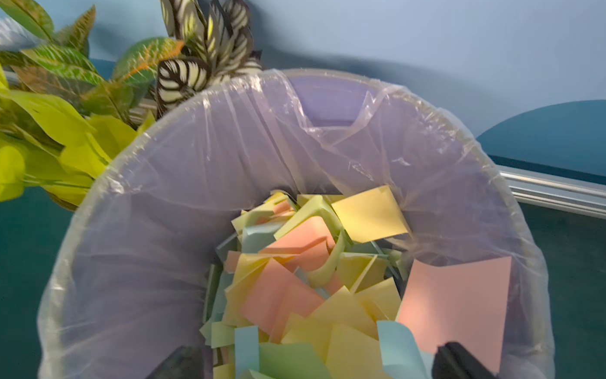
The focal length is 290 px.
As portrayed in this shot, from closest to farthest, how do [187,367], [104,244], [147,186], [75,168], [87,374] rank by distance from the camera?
[187,367] < [87,374] < [104,244] < [147,186] < [75,168]

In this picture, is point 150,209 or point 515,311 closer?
point 515,311

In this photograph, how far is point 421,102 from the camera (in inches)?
7.66

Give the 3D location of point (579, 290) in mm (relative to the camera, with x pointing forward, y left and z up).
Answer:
(386, -384, -132)

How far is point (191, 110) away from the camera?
20.4cm

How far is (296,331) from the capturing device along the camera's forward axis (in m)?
0.242

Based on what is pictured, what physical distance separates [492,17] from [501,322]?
0.874 ft

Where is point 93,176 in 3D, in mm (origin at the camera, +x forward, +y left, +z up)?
(281, 197, 11)

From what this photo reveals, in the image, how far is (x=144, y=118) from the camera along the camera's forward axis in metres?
0.318

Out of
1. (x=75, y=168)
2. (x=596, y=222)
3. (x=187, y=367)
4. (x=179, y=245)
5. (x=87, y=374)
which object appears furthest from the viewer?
(x=596, y=222)

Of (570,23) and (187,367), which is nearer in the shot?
(187,367)

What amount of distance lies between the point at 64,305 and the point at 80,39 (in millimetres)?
279

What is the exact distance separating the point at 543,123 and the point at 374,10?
0.249 meters

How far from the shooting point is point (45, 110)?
9.07 inches

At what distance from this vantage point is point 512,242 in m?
0.150

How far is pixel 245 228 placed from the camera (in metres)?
0.275

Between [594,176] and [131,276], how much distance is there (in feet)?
1.843

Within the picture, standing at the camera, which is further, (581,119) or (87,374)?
(581,119)

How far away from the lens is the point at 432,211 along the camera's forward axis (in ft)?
0.712

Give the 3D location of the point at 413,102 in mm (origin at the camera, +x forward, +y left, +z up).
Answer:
(196, -74, 54)

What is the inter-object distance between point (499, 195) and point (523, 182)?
283 mm

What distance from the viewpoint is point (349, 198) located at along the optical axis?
0.282 m

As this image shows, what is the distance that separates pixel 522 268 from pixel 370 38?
0.266 meters
